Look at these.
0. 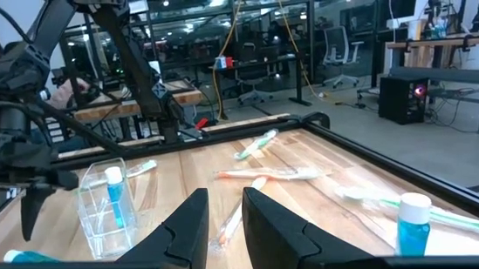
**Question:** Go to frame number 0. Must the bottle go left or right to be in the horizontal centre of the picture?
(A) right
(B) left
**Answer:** (B) left

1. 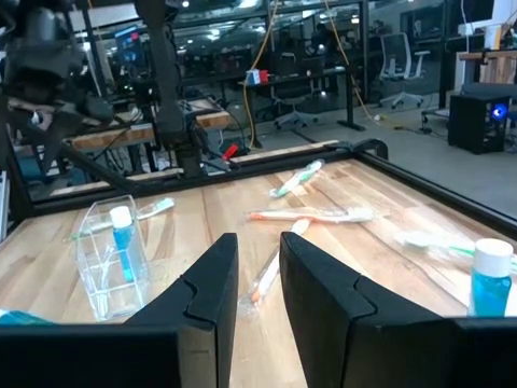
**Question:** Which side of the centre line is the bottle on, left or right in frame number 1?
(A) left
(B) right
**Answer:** (B) right

